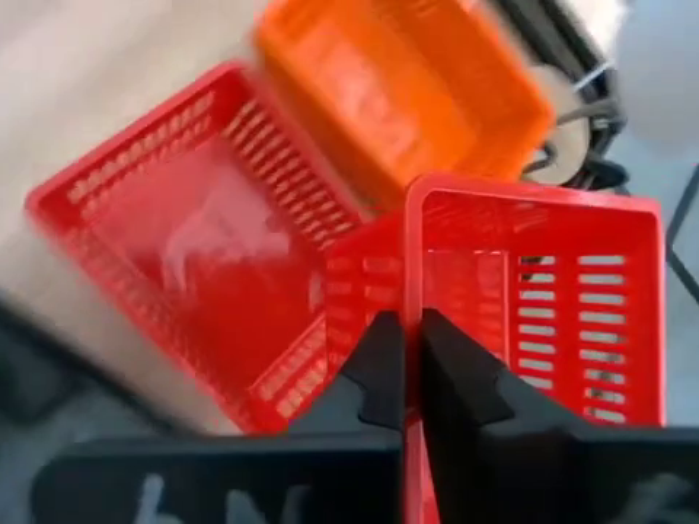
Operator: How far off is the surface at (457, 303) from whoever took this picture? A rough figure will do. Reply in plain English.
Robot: In camera coordinates, the surface at (457, 303) has a depth of 0.17 m.
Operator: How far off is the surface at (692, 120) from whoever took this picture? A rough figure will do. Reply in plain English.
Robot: In camera coordinates, the surface at (692, 120) has a depth of 0.35 m.
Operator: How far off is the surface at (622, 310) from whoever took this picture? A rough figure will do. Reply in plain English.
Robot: In camera coordinates, the surface at (622, 310) has a depth of 0.14 m.
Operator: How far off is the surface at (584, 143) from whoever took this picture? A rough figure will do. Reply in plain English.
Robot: In camera coordinates, the surface at (584, 143) has a depth of 0.52 m.
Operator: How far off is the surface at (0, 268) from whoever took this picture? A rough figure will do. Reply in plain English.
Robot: In camera coordinates, the surface at (0, 268) has a depth of 0.34 m.
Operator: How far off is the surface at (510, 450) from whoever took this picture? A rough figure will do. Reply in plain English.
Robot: In camera coordinates, the surface at (510, 450) has a depth of 0.05 m.
